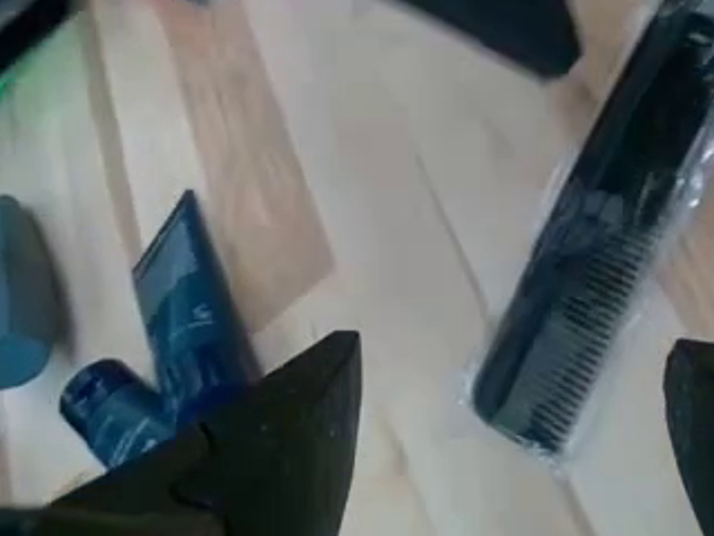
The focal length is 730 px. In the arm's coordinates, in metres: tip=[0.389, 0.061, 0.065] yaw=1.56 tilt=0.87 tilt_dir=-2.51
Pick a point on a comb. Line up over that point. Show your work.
Comb: at (623, 213)
Going straight down, the gripper lands at: (679, 394)
Gap right in the image ≈ -0.008 m
Gap up in the image ≈ 0.045 m
Image right, in the arm's axes = (cos(yaw), sin(yaw)) = (cos(1.56), sin(1.56)) = (0.011, 1.000)
Image up, in the arm's axes = (-sin(yaw), cos(yaw)) = (-1.000, 0.011)
Move = gap right * image right + gap up * image up = -0.008 * (0.011, 1.000) + 0.045 * (-1.000, 0.011) = (-0.045, -0.008) m
Goal = tip + move = (0.389, 0.061) + (-0.045, -0.008) = (0.344, 0.053) m
Distance to move = sqrt((-0.045)^2 + (-0.008)^2) = 0.046 m
Lined up to begin with (within 0.02 m)? 0.046 >= 0.02, so no
